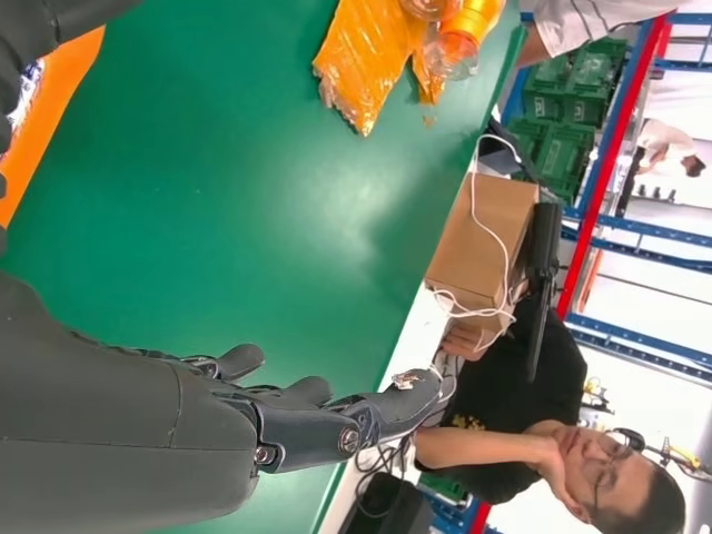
<question>In this image, which is closer: the spot at pixel 95,323 or the spot at pixel 325,498?
1) the spot at pixel 95,323 2) the spot at pixel 325,498</question>
<answer>1</answer>
<question>In this image, which is closer: the spot at pixel 125,335 or the spot at pixel 381,505?
1) the spot at pixel 125,335 2) the spot at pixel 381,505</question>
<answer>1</answer>
<question>In this image, which is closer: the spot at pixel 516,308 or the spot at pixel 317,478?
1) the spot at pixel 317,478 2) the spot at pixel 516,308</question>
<answer>1</answer>
<question>What depth does the camera see the spot at pixel 490,277 at?
1) 735 mm 2) 1486 mm</question>
<answer>1</answer>
<question>If you measured straight from the spot at pixel 325,498 to the spot at pixel 516,308 with a ruler, what would you get?
1) 434 mm 2) 623 mm 3) 303 mm</question>
<answer>1</answer>
<question>Distance from the spot at pixel 381,505 to the spot at pixel 95,323?
1) 673 mm 2) 470 mm</question>
<answer>1</answer>
